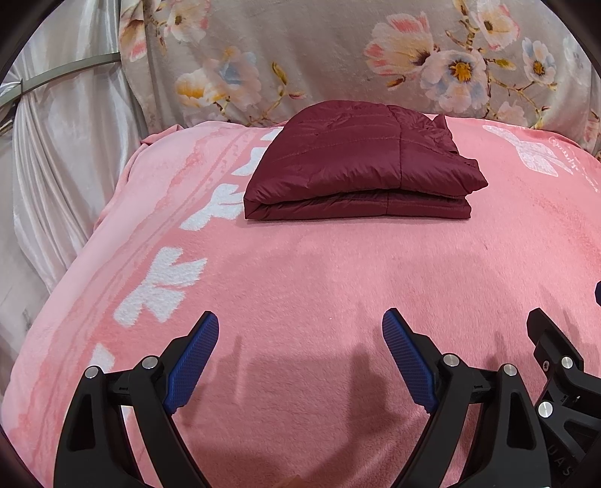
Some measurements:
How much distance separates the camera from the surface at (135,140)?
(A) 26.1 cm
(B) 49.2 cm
B
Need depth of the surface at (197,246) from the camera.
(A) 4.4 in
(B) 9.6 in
B
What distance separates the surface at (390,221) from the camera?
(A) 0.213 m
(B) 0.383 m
A
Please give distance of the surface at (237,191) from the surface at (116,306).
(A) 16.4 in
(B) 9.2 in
B
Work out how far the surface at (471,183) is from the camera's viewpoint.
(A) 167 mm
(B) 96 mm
A
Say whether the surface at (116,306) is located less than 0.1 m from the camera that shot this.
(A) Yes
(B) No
B
